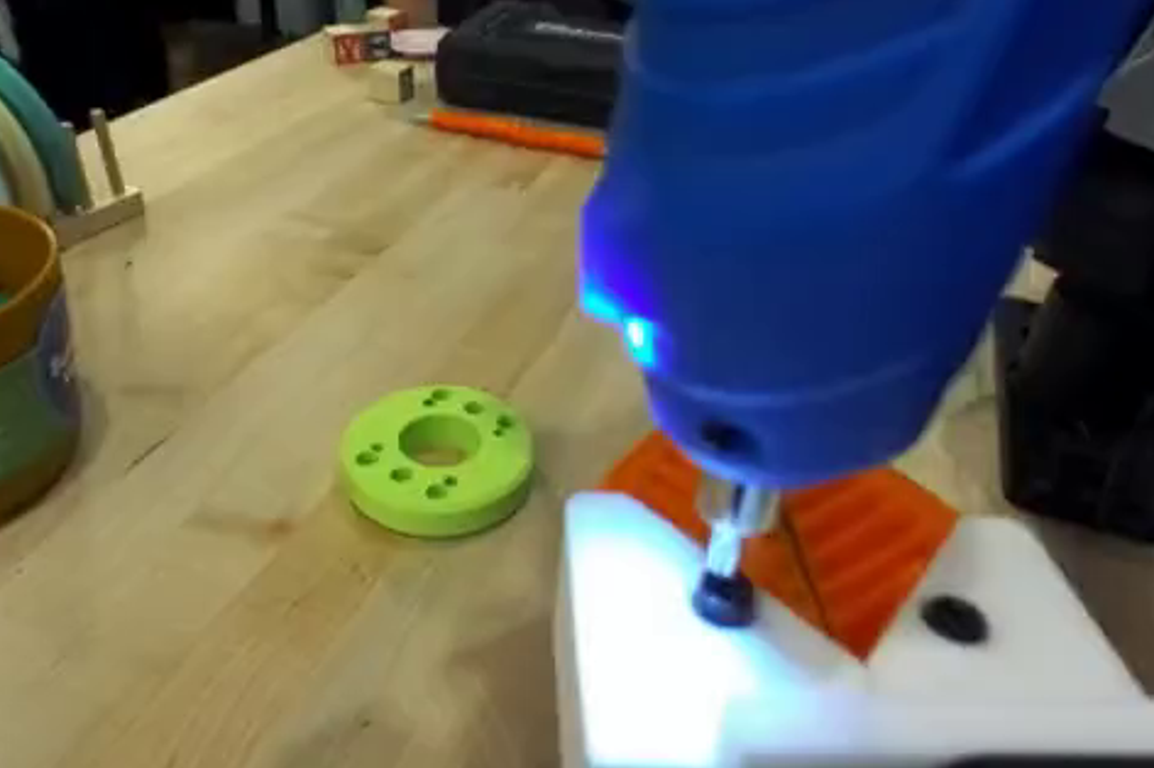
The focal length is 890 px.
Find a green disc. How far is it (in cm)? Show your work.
Position in the image: (433, 446)
Edges: (341, 461), (531, 461)
Size in pixels = 531 - 341 = 190 px
Actual size ≈ 8.5 cm
Distance from the camera = focal length * actual size / size in pixels = 890 * 8.5 / 190 = 39.8 cm
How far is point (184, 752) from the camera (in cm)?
30.0
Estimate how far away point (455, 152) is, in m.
0.734
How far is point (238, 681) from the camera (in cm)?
32.2
